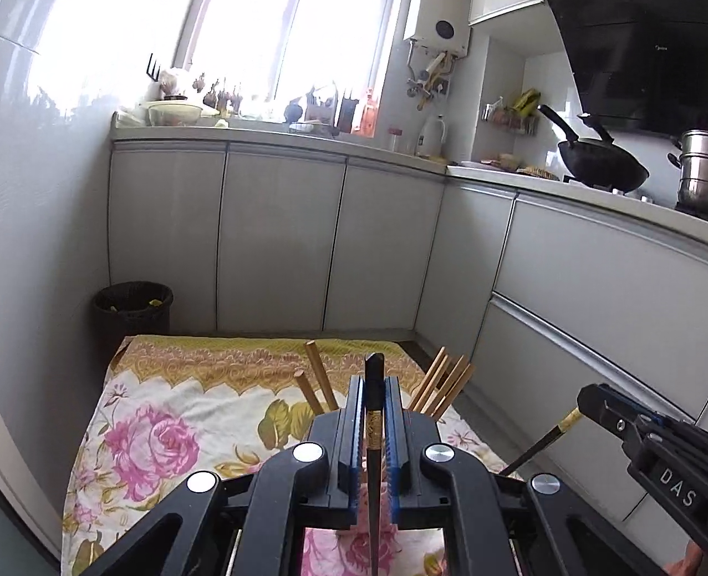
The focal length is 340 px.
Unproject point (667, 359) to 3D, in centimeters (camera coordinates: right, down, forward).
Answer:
(64.8, 14.1, 47.3)

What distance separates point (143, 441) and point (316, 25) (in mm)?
1961

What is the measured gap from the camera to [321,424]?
96mm

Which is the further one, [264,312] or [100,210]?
[264,312]

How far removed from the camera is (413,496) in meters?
0.067

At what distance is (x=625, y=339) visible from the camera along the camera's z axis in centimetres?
58.2

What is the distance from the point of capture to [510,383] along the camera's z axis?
0.926m

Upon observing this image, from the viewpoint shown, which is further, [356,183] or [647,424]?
[356,183]

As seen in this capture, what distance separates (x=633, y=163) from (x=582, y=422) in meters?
0.802

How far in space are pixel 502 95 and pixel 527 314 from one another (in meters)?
1.246

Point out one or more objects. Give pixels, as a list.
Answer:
- black gold-banded chopstick [375, 473]
- tan wooden chopsticks [445, 384]

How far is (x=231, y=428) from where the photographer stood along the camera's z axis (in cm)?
45.3

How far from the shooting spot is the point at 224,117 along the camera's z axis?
139.4 cm

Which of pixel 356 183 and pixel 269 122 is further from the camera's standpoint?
pixel 269 122

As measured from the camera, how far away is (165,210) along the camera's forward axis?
3.192 feet

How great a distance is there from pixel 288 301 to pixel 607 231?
104.5 centimetres

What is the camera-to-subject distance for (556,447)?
73.0 centimetres

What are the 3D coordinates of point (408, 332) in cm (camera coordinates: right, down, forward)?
(24.1, 19.6, 148.7)
